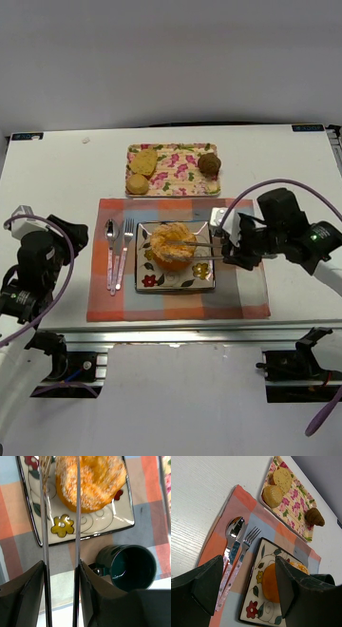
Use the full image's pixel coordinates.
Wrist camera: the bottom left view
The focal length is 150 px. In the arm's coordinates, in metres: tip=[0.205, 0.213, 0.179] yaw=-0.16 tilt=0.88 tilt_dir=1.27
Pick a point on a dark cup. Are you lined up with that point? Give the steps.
Dark cup: pixel (131, 566)
Spot straight below the gripper: (52, 553)
Gap right in the picture ≈ 0.170 m
Gap up in the picture ≈ -0.025 m
Picture right, in the arm's axes = (cos(yaw), sin(yaw)) = (cos(-0.16), sin(-0.16)) = (0.987, -0.159)
Picture up, in the arm's axes = (-sin(yaw), cos(yaw)) = (0.159, 0.987)
Move = gap right × picture right + gap up × picture up = 0.170 × (0.987, -0.159) + (-0.025) × (0.159, 0.987) = (0.164, -0.052) m
New position = tip + move = (0.205, 0.213) + (0.164, -0.052) = (0.369, 0.161) m
Distance to move = √(0.164² + (-0.052)²) = 0.172 m
Lined up (within 0.02 m)? 0.172 ≥ 0.02, so no
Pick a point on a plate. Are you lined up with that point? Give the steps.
Plate: pixel (72, 534)
Spot straight below the gripper: (52, 553)
Gap right in the picture ≈ 0.040 m
Gap up in the picture ≈ 0.041 m
Picture right, in the arm's axes = (cos(yaw), sin(yaw)) = (cos(-0.16), sin(-0.16)) = (0.987, -0.159)
Picture up, in the arm's axes = (-sin(yaw), cos(yaw)) = (0.159, 0.987)
Move = gap right × picture right + gap up × picture up = 0.040 × (0.987, -0.159) + 0.041 × (0.159, 0.987) = (0.046, 0.034) m
New position = tip + move = (0.205, 0.213) + (0.046, 0.034) = (0.251, 0.247) m
Distance to move = √(0.046² + 0.034²) = 0.057 m
Lined up (within 0.02 m)? 0.057 ≥ 0.02, so no
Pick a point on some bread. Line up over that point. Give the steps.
Bread: pixel (94, 478)
Spot straight below the gripper: (52, 553)
Gap right in the picture ≈ 0.064 m
Gap up in the picture ≈ 0.131 m
Picture right, in the arm's axes = (cos(yaw), sin(yaw)) = (cos(-0.16), sin(-0.16)) = (0.987, -0.159)
Picture up, in the arm's axes = (-sin(yaw), cos(yaw)) = (0.159, 0.987)
Move = gap right × picture right + gap up × picture up = 0.064 × (0.987, -0.159) + 0.131 × (0.159, 0.987) = (0.084, 0.119) m
New position = tip + move = (0.205, 0.213) + (0.084, 0.119) = (0.289, 0.332) m
Distance to move = √(0.084² + 0.119²) = 0.146 m
Lined up before the move (within 0.02 m)? 0.146 ≥ 0.02, so no
